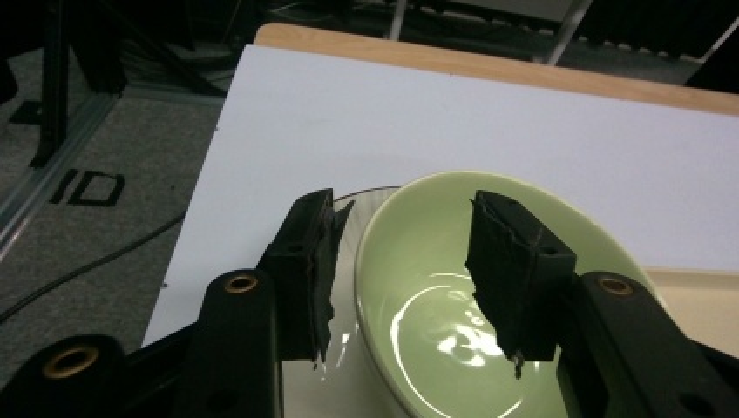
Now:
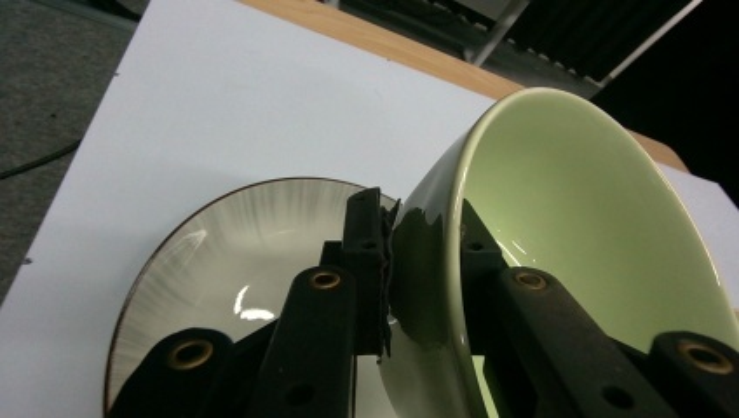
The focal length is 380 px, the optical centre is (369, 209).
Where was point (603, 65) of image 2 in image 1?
[702, 40]
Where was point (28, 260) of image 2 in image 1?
[165, 285]
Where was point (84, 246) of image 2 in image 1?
[204, 271]
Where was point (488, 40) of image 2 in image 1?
[557, 43]
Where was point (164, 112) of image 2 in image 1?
[256, 153]
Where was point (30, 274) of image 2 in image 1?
[168, 296]
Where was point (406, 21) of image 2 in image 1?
[466, 44]
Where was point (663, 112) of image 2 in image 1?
out of view
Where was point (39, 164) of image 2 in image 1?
[164, 229]
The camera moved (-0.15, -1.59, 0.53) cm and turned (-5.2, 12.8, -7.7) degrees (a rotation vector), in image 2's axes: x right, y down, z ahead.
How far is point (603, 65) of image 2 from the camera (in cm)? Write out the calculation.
In image 1: (702, 40)
Lens distortion: small
Without the rotation = (702, 40) rotated by (5.2, -12.8, 7.7) degrees = (602, 63)
Parallax in y = 63 − 65 = -2 px, too small to triangulate
Depth by eye ≈ 238.4 cm
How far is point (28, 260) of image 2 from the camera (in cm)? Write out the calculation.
In image 1: (165, 285)
Lens distortion: small
Without the rotation = (165, 285) rotated by (5.2, -12.8, 7.7) degrees = (34, 221)
Parallax in y = 221 − 260 = -39 px
Pixels from centre = 221 − 209 = 12 px
Depth = (focal length × move down − pixels from centre × move ahead) / parallax = (380 × (-1.59) − 12 × 0.53) / (-39) = (-604.2 − 6.36) / (-39) = -610.56 / (-39) = 15.7 cm
